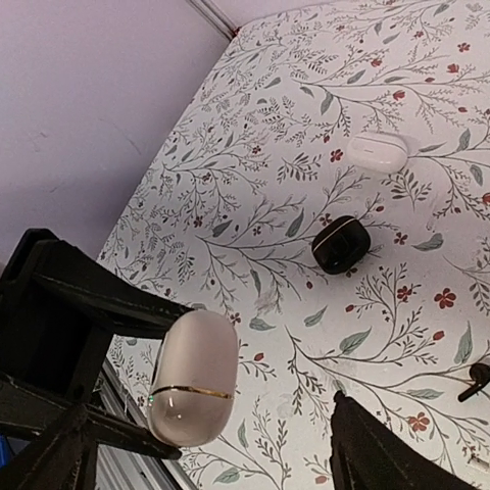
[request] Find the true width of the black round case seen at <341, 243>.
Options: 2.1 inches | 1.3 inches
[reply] 2.1 inches
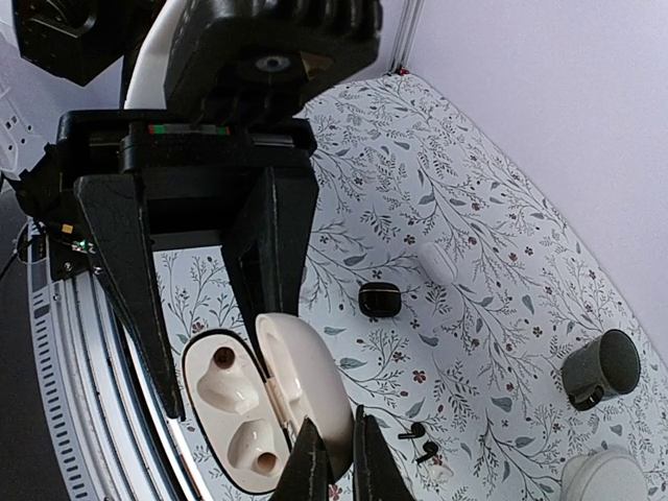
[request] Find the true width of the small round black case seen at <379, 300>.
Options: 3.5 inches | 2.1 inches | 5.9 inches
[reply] 2.1 inches
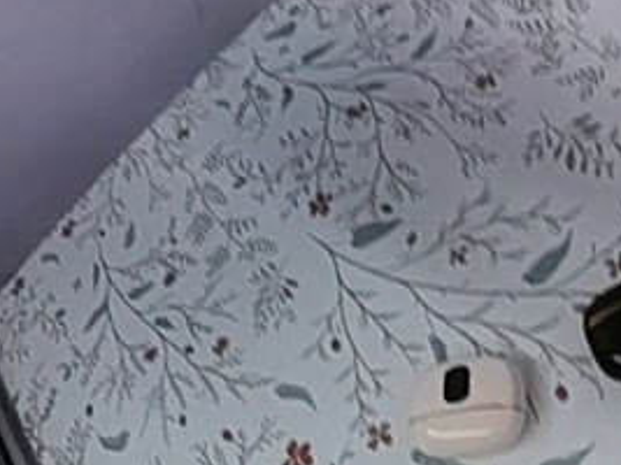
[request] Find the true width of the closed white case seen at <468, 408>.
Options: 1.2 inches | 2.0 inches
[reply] 2.0 inches
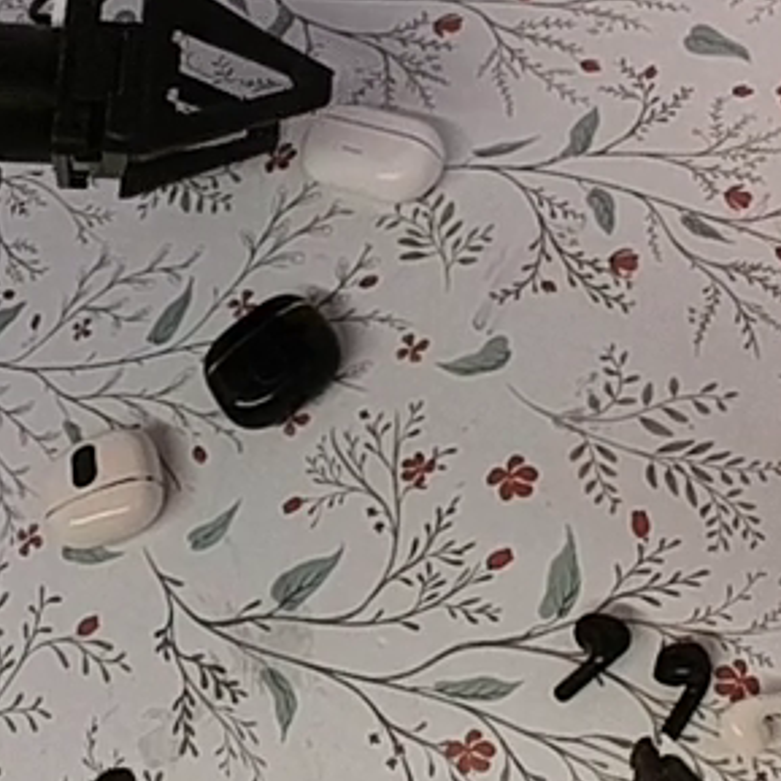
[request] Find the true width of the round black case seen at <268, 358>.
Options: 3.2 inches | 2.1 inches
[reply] 2.1 inches
